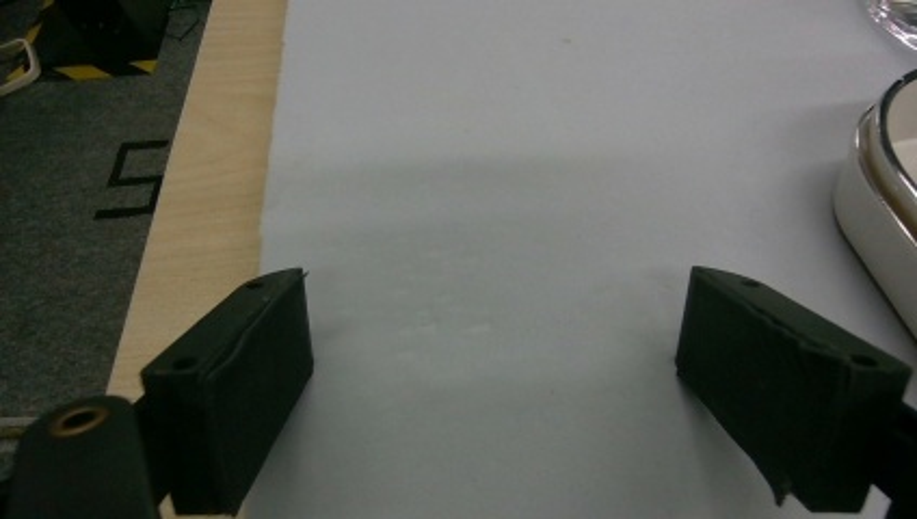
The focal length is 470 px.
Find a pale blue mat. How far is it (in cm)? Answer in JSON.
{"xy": [520, 163], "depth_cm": 13.0}
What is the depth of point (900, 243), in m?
0.10
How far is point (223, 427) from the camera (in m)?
0.06
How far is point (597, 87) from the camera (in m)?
0.14
